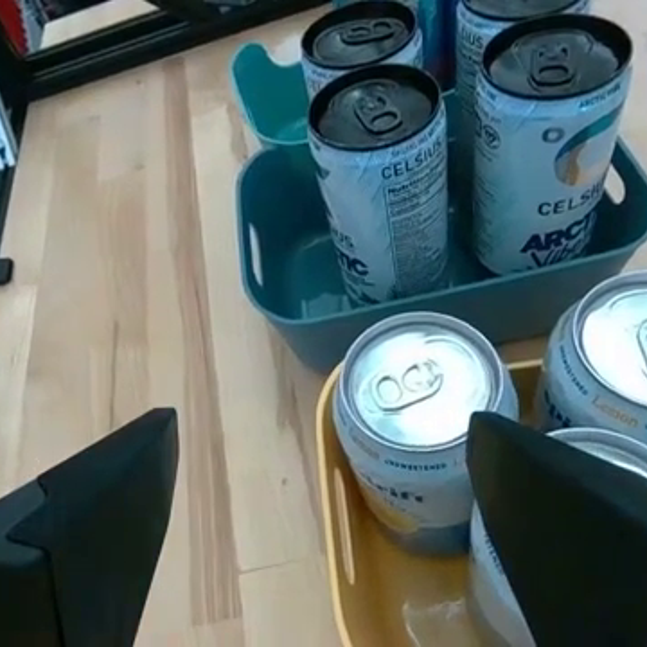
Query: Give the horizontal offset in the image from the fingertips to the can at (425, 376).
a. left by 0.043 metres
b. right by 0.043 metres
Result: b.
Query: how far is the can at (425, 376) in front of gripper along the direction its pointing
a. 0.137 metres
b. 0.087 metres
Result: b.
